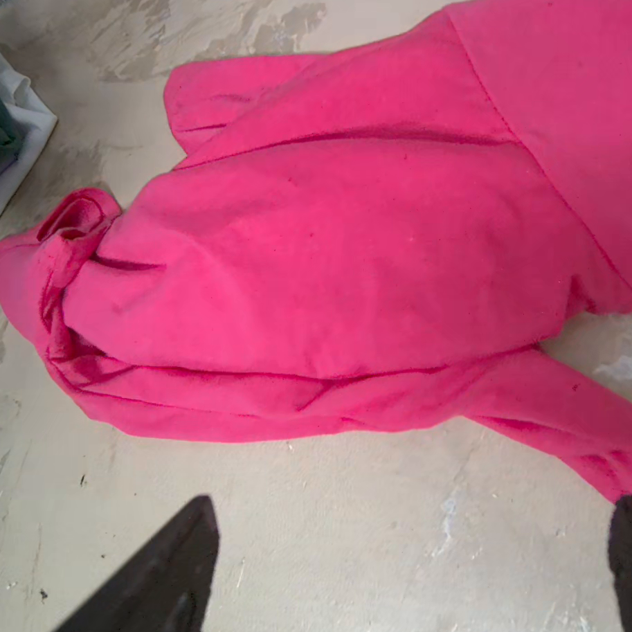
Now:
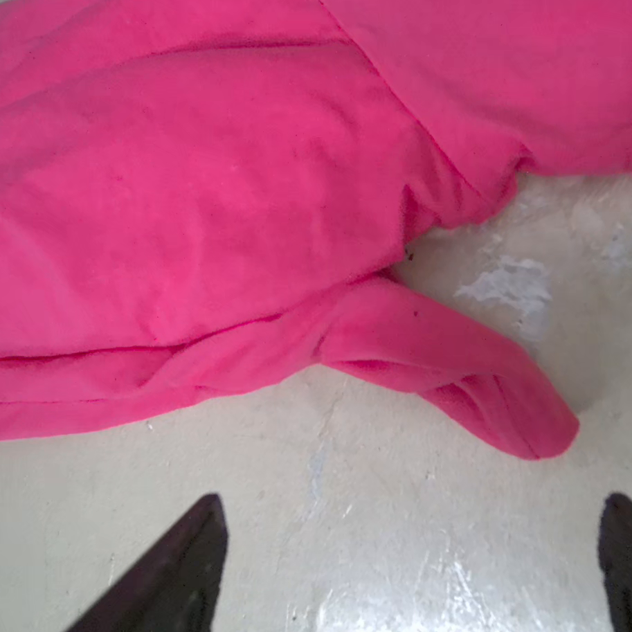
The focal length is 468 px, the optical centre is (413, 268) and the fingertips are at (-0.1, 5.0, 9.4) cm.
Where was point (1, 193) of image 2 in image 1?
[211, 233]
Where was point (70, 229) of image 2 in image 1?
[263, 270]
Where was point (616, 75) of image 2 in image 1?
out of view
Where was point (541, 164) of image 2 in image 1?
out of view
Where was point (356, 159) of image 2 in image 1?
[520, 245]
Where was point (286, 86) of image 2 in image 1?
[465, 176]
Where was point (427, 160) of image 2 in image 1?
[588, 254]
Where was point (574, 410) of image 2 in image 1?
out of view
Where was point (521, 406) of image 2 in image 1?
out of view
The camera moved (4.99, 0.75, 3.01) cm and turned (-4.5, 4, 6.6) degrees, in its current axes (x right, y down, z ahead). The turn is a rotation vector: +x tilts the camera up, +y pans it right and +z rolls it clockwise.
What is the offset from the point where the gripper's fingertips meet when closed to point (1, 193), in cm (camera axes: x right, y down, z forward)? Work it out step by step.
Match in image 1: (211, 233)
Lens distortion: small
Without the rotation = (211, 233) rotated by (4.5, -4, -6.6) degrees = (164, 220)
Shift in x = 164 - 1 = 163 px
Pixels from centre = 164 - 413 = -249 px
Depth = (focal length · move right - pixels from centre · move ahead) / shift = (468 · 4.99 - (-249) · 3.01) / 163 = (2335.32 - (-749.49)) / 163 = 3084.81 / 163 = 18.9 cm
Right of the camera ≈ -16.7 cm
Down from the camera ≈ -2.9 cm
Offset = (right, down, depth) - fingertips = (-16.7, -2.9, 18.9) - (-0.1, 5.0, 9.4) = (-16.6, -7.9, 9.5) cm
Would closing now pinch that exact spot? no
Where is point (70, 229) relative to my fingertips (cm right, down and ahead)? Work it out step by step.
Match in image 1: (263, 270)
Lens distortion: small
Without the rotation = (263, 270) rotated by (4.5, -4, -6.6) degrees = (225, 252)
Shift in x = 225 - 70 = 155 px
Pixels from centre = 225 - 413 = -188 px
Depth = (focal length · move right - pixels from centre · move ahead) / shift = (468 · 4.99 - (-188) · 3.01) / 155 = (2335.32 - (-565.88)) / 155 = 2901.2 / 155 = 18.7 cm
Right of the camera = (x - centre x) · depth / focal length = (70 - 413) · 18.7 / 468 = -13.7 cm
Down from the camera = (y - centre y) · depth / focal length = (229 - 268) · 18.7 / 468 = -1.6 cm
Offset = (right, down, depth) - fingertips = (-13.7, -1.6, 18.7) - (-0.1, 5.0, 9.4) = (-13.6, -6.6, 9.3) cm
Would closing now pinch that exact spot? no
